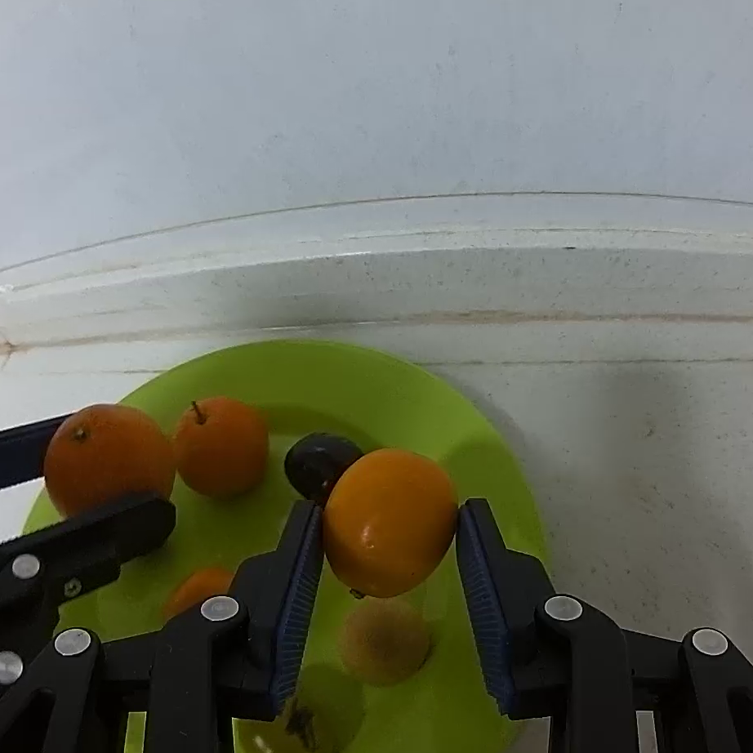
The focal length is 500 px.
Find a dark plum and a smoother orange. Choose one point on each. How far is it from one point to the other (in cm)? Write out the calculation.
Dark plum: pixel (319, 462), depth ≈ 17.1 cm
Smoother orange: pixel (391, 521), depth ≈ 10.8 cm
Difference in the image plane ≈ 2.5 cm
Depth difference = 17.1 − 10.8 = 6.3 cm
Straight-line distance = √(difference in the image plane² + depth difference²) = √(2.5² + 6.3²) = 6.8 cm
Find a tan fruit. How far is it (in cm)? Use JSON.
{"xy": [385, 642], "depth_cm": 13.0}
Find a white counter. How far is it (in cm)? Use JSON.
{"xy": [750, 470], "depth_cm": 16.7}
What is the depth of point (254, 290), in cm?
24.8
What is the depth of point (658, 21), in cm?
13.6
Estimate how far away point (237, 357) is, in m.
0.23
